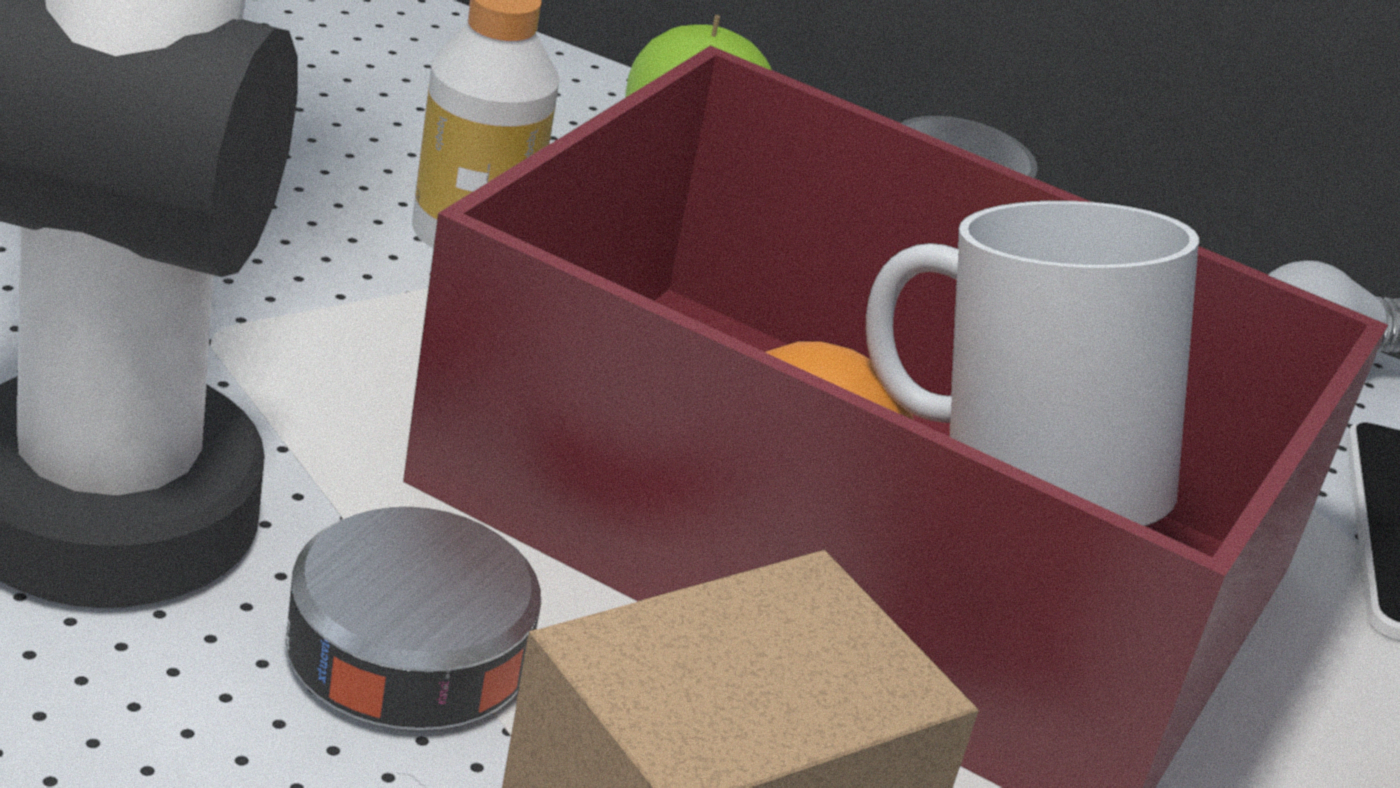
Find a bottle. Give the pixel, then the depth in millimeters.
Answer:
[483, 106], 976 millimeters

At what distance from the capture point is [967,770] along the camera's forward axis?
0.798 metres

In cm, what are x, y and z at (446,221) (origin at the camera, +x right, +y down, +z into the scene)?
(-9.0, -6.1, 81.0)

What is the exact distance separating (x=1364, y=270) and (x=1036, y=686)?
0.676 meters

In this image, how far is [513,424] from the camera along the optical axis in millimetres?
835

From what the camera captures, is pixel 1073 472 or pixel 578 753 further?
pixel 1073 472

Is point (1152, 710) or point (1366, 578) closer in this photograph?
point (1152, 710)

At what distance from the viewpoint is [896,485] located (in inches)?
29.97

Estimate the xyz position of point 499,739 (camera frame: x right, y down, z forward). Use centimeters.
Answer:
(-6.8, 11.6, 77.0)

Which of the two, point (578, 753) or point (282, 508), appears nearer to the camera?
point (578, 753)

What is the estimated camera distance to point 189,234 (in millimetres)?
710

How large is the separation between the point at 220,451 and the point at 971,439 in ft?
0.874

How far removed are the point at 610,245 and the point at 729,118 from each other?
7.8 cm

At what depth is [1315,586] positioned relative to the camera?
927mm

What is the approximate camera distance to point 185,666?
77.2 centimetres

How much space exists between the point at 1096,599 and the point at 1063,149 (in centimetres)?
70.7

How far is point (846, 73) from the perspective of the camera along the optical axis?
4.750 ft

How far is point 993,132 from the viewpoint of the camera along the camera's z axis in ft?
3.436
